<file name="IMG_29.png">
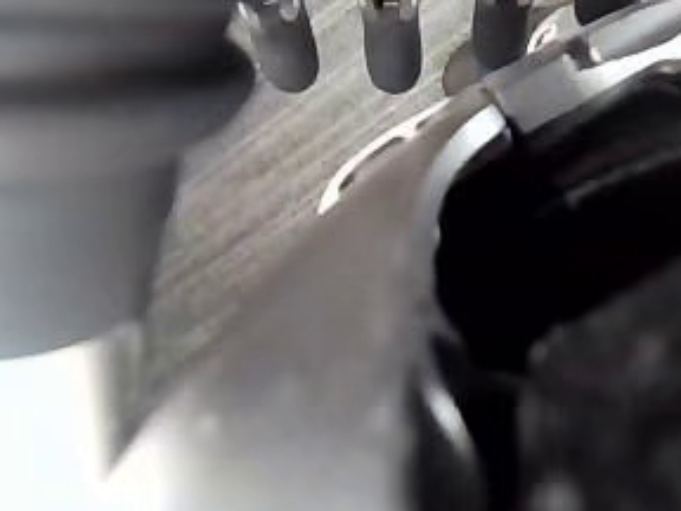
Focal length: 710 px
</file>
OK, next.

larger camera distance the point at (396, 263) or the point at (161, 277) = point at (161, 277)
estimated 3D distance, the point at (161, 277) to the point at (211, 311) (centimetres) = 6.2
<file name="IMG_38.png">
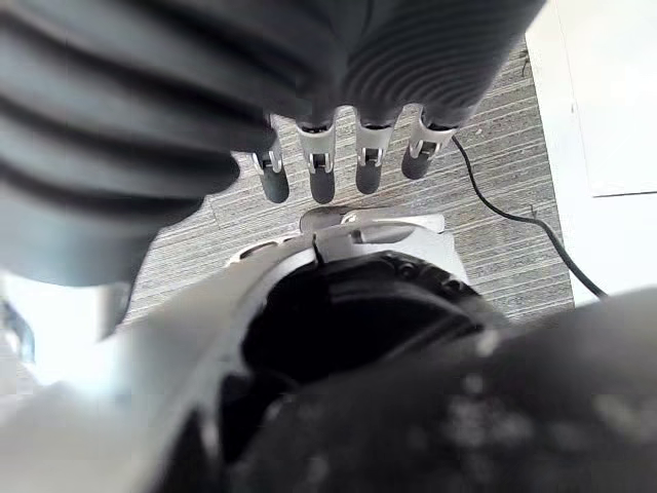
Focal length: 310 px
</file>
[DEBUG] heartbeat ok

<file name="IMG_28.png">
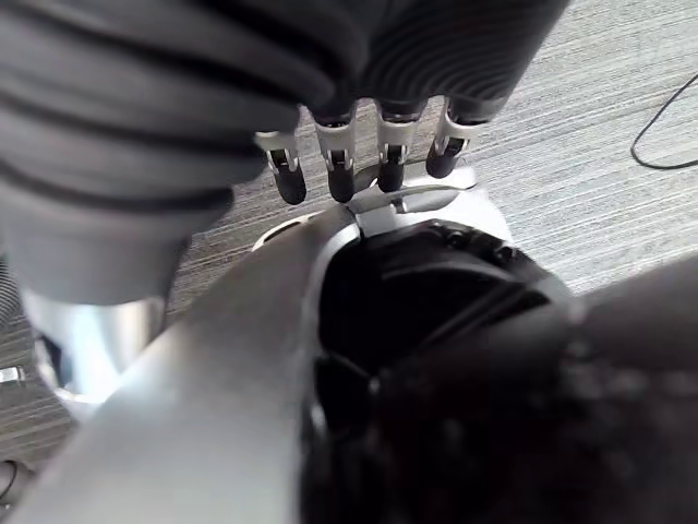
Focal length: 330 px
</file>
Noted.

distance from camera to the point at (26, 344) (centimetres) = 69.1
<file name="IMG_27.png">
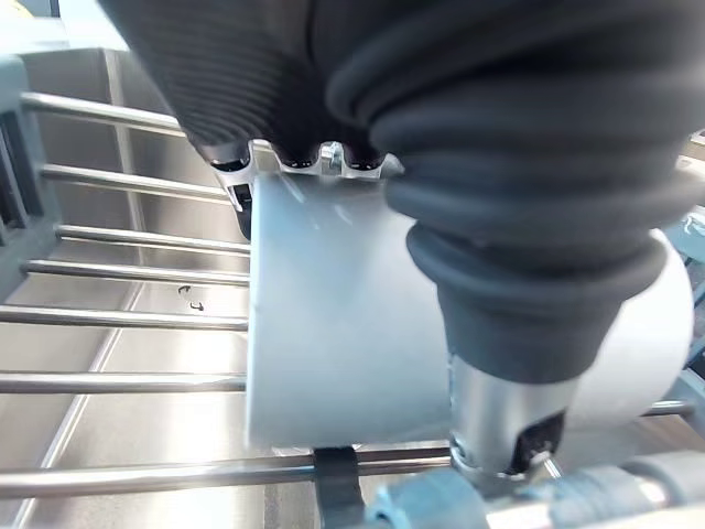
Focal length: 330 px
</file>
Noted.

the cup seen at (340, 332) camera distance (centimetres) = 9.0
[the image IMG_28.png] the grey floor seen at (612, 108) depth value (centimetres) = 60.7
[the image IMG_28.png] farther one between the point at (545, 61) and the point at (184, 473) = point at (545, 61)
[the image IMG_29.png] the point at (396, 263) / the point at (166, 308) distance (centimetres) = 72.0
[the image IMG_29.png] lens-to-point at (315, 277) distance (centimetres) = 7.2
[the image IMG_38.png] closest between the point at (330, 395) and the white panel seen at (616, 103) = point at (330, 395)
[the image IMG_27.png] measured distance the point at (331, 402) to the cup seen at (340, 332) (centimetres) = 2.1
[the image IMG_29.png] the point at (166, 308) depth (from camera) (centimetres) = 75.9
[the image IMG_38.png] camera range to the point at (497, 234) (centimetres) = 63.4
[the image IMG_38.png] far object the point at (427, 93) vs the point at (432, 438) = point at (427, 93)
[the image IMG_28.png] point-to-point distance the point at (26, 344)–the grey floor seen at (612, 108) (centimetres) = 126.0
